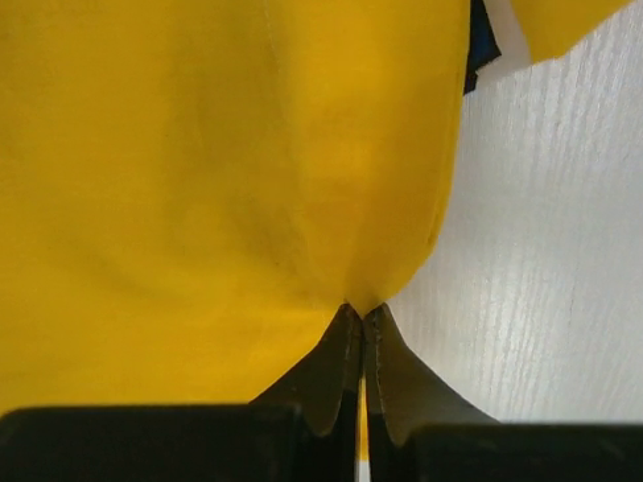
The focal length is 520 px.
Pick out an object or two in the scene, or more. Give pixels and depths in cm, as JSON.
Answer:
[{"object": "cloth", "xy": [196, 127], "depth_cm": 13.9}]

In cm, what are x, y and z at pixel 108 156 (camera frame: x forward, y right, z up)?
(14.4, -5.7, 2.3)

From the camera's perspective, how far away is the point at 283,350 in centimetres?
17.8

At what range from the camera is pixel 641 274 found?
165 mm

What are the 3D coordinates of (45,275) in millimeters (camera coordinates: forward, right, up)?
(170, -87, -11)

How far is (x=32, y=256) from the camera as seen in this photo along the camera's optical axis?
0.544 feet

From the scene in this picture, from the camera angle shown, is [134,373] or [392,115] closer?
[392,115]

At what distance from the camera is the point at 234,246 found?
0.159 metres

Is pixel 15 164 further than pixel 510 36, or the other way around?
pixel 15 164

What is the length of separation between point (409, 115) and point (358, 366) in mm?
63

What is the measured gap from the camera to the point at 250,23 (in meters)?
0.122

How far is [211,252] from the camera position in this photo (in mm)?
161

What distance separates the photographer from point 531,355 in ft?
0.629

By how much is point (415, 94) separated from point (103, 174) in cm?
8.8

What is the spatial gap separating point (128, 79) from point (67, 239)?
57mm

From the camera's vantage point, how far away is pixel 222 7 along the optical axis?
12.1 cm

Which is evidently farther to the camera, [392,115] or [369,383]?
[392,115]

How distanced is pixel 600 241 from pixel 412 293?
0.063 metres
